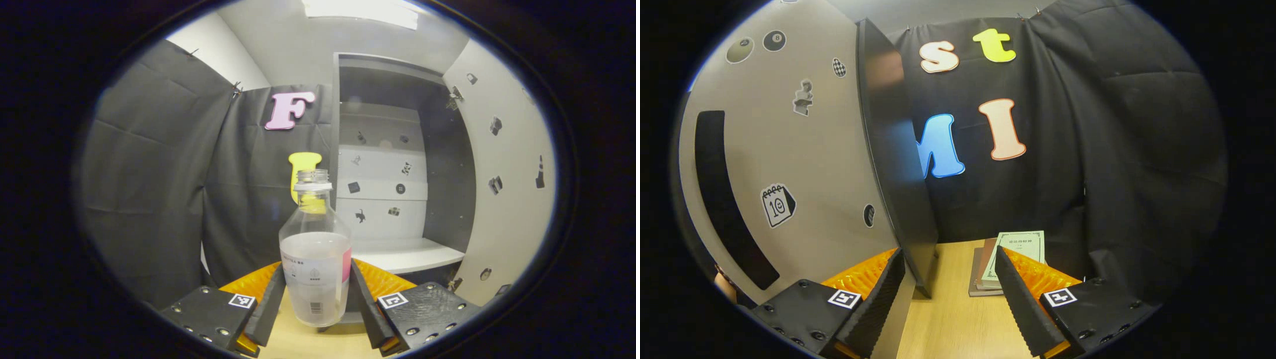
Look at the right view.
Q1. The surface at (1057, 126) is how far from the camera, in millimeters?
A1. Around 716 mm.

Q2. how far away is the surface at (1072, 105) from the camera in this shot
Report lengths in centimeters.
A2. Around 60.2 cm.

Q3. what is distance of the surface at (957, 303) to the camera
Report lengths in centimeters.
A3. Around 45.3 cm.

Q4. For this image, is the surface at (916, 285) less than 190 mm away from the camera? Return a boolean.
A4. False

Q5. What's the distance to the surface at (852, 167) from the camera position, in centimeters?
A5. Around 27.0 cm.

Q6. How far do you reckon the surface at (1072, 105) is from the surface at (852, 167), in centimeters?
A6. Around 79.1 cm.

